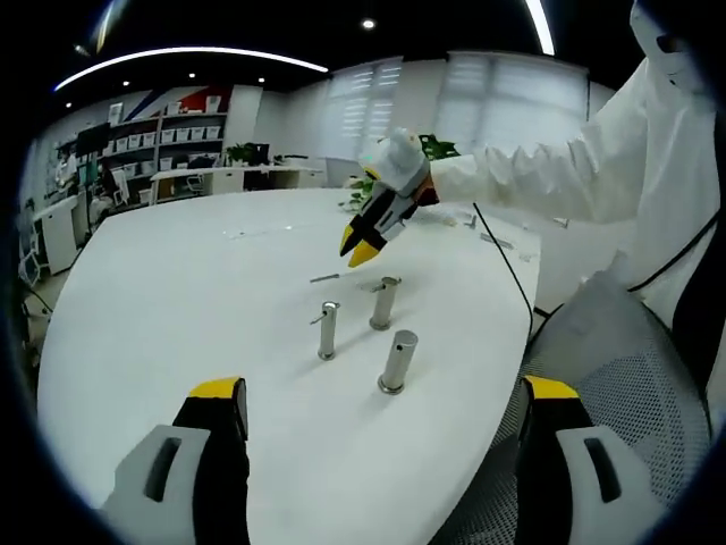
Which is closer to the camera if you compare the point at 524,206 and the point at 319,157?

point at 524,206

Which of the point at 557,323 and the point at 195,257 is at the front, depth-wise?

point at 557,323

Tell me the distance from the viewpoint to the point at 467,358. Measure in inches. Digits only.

10.7

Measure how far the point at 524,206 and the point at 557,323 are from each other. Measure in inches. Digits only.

7.2

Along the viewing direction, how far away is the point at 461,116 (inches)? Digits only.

86.1

